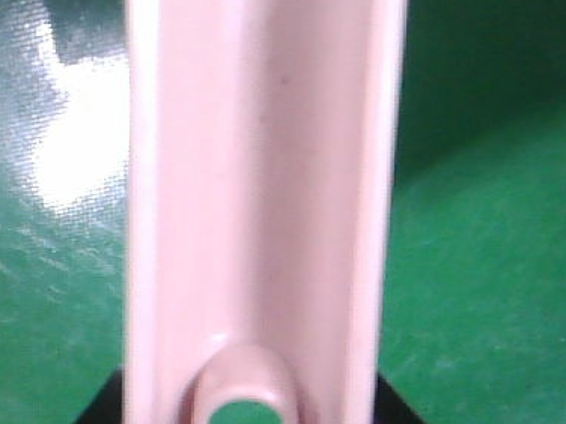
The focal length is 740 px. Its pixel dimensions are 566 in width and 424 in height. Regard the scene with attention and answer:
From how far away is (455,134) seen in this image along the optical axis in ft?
0.555

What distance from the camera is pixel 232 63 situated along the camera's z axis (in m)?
0.112

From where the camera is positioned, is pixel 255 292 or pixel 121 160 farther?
pixel 121 160

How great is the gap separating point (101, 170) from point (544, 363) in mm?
123

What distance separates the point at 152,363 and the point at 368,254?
0.031m

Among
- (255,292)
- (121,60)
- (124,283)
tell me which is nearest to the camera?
(255,292)

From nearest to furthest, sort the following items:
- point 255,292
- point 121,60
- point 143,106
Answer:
point 143,106 → point 255,292 → point 121,60

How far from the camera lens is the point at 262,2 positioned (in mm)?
111

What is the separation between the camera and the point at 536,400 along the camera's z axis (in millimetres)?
203

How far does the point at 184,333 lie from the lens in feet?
0.349

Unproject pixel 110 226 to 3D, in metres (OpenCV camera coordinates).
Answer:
(-0.042, 0.004, 0.180)

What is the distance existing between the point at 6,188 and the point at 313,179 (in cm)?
9.6

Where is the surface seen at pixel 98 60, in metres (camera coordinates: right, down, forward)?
(-0.040, -0.033, 0.161)

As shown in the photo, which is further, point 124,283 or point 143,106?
point 124,283

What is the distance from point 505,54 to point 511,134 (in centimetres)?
1.8

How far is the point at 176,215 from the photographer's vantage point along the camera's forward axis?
0.342 ft

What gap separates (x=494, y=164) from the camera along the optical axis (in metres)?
0.172

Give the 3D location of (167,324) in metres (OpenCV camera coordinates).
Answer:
(-0.016, 0.016, 0.102)

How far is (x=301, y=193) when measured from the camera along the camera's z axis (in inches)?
4.40

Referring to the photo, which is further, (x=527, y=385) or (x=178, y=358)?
(x=527, y=385)

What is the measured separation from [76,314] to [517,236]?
0.368 feet

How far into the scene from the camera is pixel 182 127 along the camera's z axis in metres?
0.102

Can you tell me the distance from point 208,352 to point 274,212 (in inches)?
0.93
